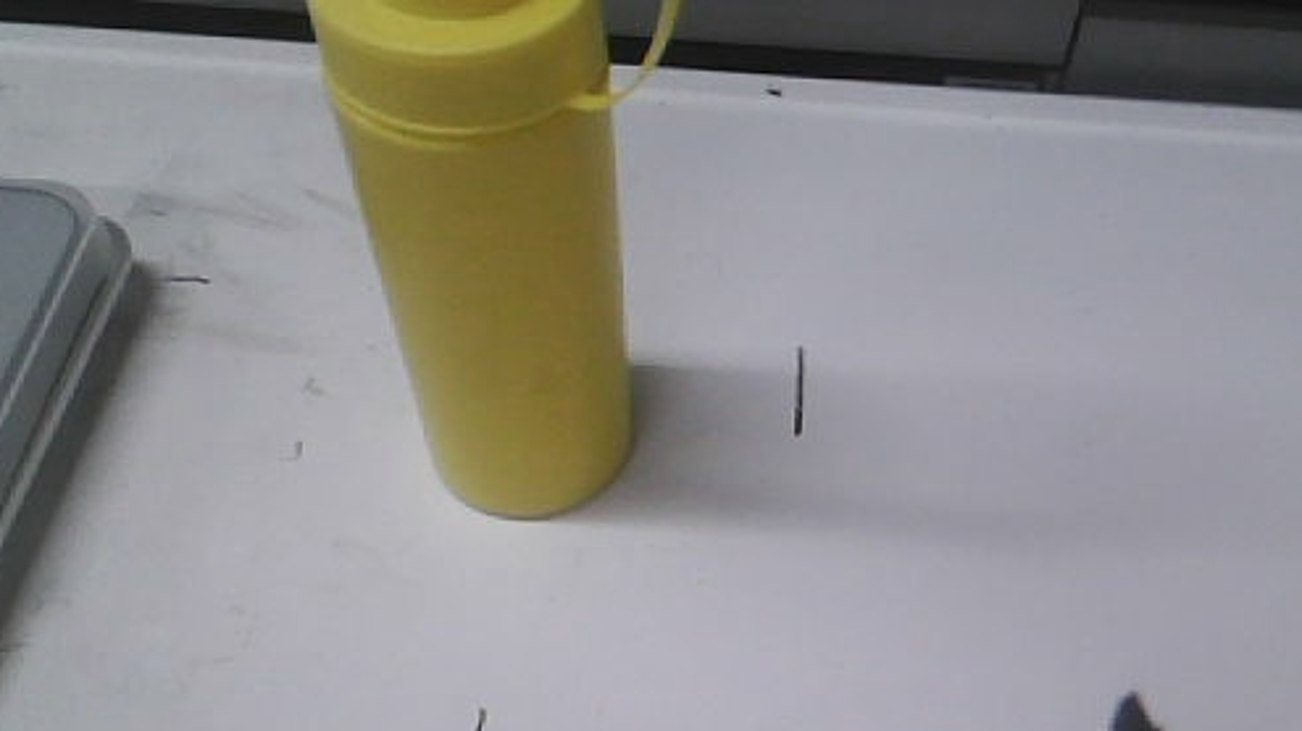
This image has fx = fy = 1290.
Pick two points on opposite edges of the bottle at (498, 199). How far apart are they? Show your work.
True span ~ 5.8 cm
Edges: (365, 221), (614, 180)
Span in pixels = sqrt((614 - 365)**2 + (221 - 180)**2) = 252 px
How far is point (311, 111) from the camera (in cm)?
49.2
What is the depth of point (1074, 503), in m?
0.410
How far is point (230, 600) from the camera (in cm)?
36.9
